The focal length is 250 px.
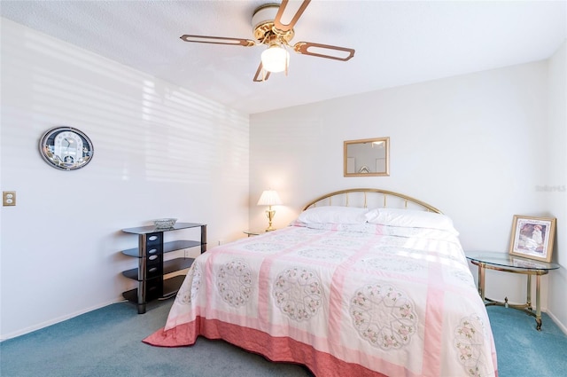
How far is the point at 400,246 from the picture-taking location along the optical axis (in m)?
2.09

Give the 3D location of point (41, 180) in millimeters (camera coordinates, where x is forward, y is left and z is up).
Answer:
(2141, 2056, 68)

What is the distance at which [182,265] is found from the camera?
284cm

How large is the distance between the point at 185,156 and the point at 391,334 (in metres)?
2.95

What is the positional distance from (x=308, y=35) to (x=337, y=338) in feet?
7.34

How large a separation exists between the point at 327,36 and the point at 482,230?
256 cm

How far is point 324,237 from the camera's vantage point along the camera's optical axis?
2516mm

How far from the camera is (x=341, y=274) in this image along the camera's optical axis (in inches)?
58.3

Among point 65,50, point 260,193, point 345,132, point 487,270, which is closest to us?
point 65,50

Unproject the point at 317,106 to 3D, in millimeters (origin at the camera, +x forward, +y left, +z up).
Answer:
(3723, -503, 1203)

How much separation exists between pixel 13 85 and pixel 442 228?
3950mm

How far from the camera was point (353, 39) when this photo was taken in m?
2.18

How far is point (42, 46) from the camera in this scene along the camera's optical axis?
214cm

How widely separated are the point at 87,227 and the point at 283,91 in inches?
105

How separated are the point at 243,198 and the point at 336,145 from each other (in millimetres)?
1764

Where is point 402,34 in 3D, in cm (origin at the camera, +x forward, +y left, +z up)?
(210, -99, 128)

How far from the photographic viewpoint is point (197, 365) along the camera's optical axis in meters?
1.66

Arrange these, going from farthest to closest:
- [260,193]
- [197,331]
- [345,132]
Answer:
[260,193], [345,132], [197,331]

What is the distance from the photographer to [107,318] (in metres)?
2.31

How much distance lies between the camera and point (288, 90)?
328 cm

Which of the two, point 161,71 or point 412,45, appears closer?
point 412,45

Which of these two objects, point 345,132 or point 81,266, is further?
point 345,132
